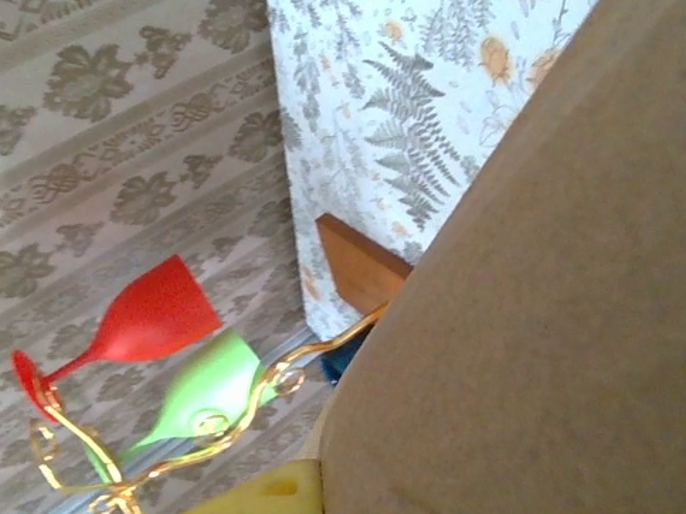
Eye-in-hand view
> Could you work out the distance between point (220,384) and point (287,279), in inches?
13.3
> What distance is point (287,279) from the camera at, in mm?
831
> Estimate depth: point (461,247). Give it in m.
0.068
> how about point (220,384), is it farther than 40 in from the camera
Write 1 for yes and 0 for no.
0
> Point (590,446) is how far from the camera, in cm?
4.7
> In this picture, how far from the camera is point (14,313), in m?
0.521
